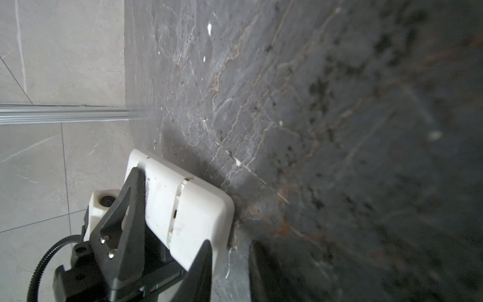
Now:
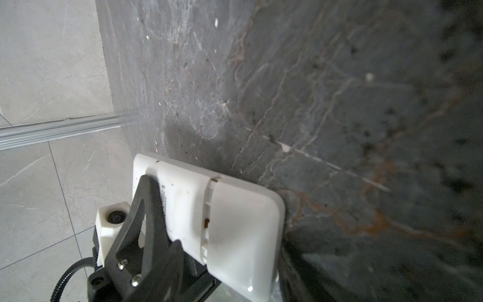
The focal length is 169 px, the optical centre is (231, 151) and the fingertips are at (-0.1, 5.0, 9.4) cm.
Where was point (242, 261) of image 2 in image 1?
[197, 249]
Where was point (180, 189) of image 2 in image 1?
[161, 183]
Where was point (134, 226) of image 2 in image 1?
[120, 208]
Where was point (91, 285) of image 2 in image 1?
[75, 252]
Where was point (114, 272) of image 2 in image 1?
[96, 245]
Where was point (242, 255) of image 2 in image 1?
[198, 244]
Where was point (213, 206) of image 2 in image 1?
[181, 200]
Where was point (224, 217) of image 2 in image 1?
[188, 210]
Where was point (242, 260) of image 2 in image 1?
[197, 248]
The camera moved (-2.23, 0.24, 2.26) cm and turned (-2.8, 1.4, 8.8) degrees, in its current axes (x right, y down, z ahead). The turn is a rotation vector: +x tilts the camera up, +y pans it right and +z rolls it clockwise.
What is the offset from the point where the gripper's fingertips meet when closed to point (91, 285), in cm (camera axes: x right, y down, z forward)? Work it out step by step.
In image 1: (75, 252)
Lens distortion: small
With the camera's turn undone = (75, 252) rotated by (2.8, -1.4, -8.8) degrees = (89, 266)
Disparity in y = 266 - 285 = -19 px
Pixels from centre = 266 - 151 = 115 px
Depth = (focal length * move down - pixels from centre * move ahead) / disparity = (169 * 0.24 - 115 * 2.26) / (-19) = (40.56 - 259.9) / (-19) = -219.34 / (-19) = 11.5 cm
Right of the camera ≈ -9.5 cm
Down from the camera ≈ 8.6 cm
Offset = (right, down, depth) - fingertips = (-9.5, 8.6, 11.5) - (-0.1, 5.0, 9.4) = (-9.4, 3.6, 2.1) cm
Would the fingertips close on that exact spot? no
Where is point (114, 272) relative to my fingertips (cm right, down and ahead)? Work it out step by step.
In image 1: (96, 245)
Lens distortion: small
With the camera's turn undone = (96, 245) rotated by (2.8, -1.4, -8.8) degrees = (108, 256)
Disparity in y = 256 - 272 = -16 px
Pixels from centre = 256 - 151 = 105 px
Depth = (focal length * move down - pixels from centre * move ahead) / disparity = (169 * 0.24 - 105 * 2.26) / (-16) = (40.56 - 237.3) / (-16) = -196.74 / (-16) = 12.3 cm
Right of the camera ≈ -8.5 cm
Down from the camera ≈ 8.3 cm
Offset = (right, down, depth) - fingertips = (-8.5, 8.3, 12.3) - (-0.1, 5.0, 9.4) = (-8.4, 3.3, 2.9) cm
Would the fingertips close on that exact spot? no
